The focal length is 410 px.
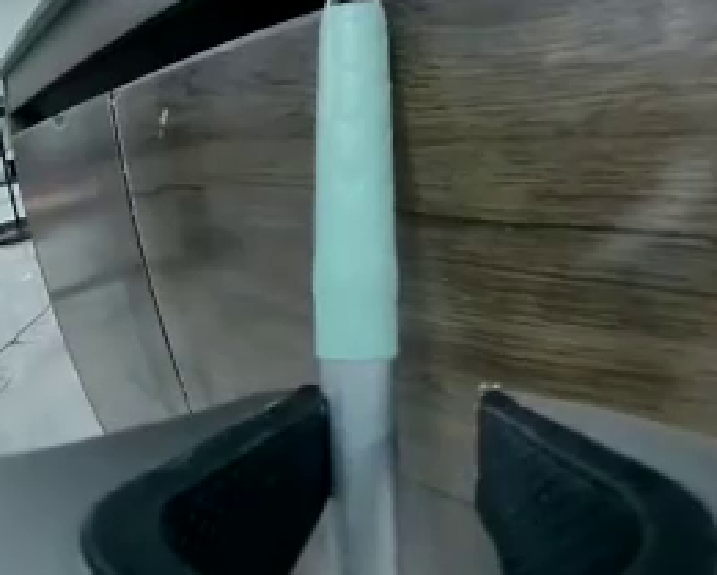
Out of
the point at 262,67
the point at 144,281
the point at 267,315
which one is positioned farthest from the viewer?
the point at 144,281

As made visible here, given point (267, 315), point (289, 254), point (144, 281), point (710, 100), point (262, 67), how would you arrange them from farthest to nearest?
1. point (144, 281)
2. point (267, 315)
3. point (289, 254)
4. point (262, 67)
5. point (710, 100)

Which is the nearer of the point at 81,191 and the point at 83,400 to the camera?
the point at 81,191

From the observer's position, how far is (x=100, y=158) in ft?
0.94

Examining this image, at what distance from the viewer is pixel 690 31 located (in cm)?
7.2

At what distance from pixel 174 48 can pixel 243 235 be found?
0.12 meters

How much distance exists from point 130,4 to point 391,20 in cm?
18.4

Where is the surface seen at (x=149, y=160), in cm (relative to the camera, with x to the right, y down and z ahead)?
(-13.4, -7.5, 24.4)

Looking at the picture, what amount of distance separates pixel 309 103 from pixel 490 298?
4.07 inches

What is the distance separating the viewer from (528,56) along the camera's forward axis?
100 mm

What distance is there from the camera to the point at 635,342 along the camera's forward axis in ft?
0.38

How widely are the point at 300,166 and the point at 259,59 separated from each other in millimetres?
51

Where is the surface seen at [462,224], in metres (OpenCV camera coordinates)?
(0.035, -0.021, 0.136)

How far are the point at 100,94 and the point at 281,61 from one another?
232 millimetres

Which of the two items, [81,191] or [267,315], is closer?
[267,315]

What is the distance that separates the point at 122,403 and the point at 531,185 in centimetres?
53.7

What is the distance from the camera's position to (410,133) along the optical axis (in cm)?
13.4

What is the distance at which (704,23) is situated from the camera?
0.228ft

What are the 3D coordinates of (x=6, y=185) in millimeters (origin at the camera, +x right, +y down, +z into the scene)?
(-3317, -771, 3238)

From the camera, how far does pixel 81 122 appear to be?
0.29 metres

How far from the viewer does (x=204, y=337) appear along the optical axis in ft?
0.92

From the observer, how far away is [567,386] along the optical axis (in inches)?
5.43

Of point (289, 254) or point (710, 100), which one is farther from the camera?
point (289, 254)
